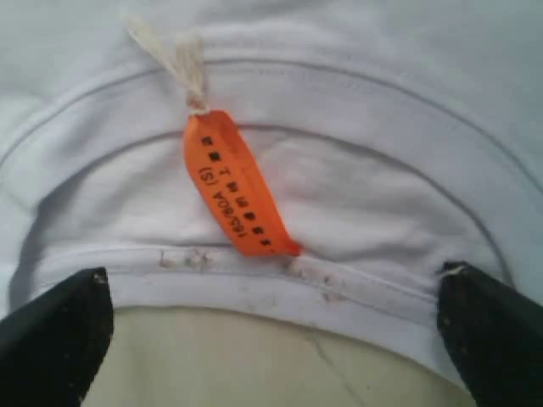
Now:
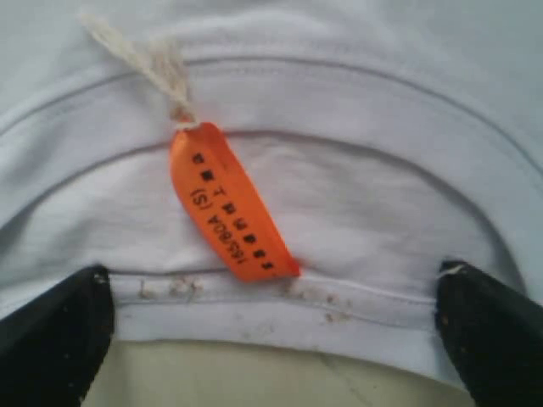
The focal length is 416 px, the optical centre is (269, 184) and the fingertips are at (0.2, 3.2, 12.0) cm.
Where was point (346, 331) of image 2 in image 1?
[342, 311]
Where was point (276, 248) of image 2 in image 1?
[275, 227]
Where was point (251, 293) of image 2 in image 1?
[255, 268]
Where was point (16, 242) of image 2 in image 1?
[69, 202]
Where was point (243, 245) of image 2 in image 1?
[244, 221]
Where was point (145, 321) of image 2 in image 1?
[164, 288]
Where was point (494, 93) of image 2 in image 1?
[489, 109]
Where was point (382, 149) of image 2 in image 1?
[381, 150]
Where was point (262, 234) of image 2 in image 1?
[263, 214]
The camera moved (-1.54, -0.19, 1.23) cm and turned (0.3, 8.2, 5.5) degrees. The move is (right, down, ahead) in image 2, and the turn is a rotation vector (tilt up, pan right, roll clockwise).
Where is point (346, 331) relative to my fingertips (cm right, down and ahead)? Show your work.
Match in image 1: (342, 311)
Lens distortion: small
Without the rotation = (342, 311) rotated by (-0.3, -8.2, -5.5) degrees = (294, 307)
Shift in x = 294 − 346 = -52 px
Pixels from centre = 294 − 269 = 25 px
Depth = (focal length × move right − pixels from centre × move ahead) / shift = (416 × (-1.54) − 25 × 1.23) / (-52) = (-640.64 − 30.75) / (-52) = -671.39 / (-52) = 12.9 cm
Right of the camera = (x − centre x) × depth / focal length = (346 − 269) × 12.9 / 416 = 2.4 cm
Down from the camera = (y − centre y) × depth / focal length = (331 − 184) × 12.9 / 416 = 4.6 cm
Offset = (right, down, depth) − fingertips = (2.4, 4.6, 12.9) − (0.2, 3.2, 12.0) = (2.2, 1.4, 0.9) cm
Would closing now pinch that exact spot? maybe
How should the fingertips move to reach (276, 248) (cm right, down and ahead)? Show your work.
Match in image 1: (275, 227)
Lens distortion: small
Without the rotation = (275, 227) rotated by (-0.3, -8.2, -5.5) degrees = (220, 232)
Shift in x = 220 − 276 = -56 px
Pixels from centre = 220 − 269 = -49 px
Depth = (focal length × move right − pixels from centre × move ahead) / shift = (416 × (-1.54) − (-49) × 1.23) / (-56) = (-640.64 − (-60.27)) / (-56) = -580.37 / (-56) = 10.4 cm
Right of the camera = (x − centre x) × depth / focal length = (276 − 269) × 10.4 / 416 = 0.2 cm
Down from the camera = (y − centre y) × depth / focal length = (248 − 184) × 10.4 / 416 = 1.6 cm
Offset = (right, down, depth) − fingertips = (0.2, 1.6, 10.4) − (0.2, 3.2, 12.0) = (0.0, -1.6, -1.6) cm
Would closing now pinch that exact spot? no
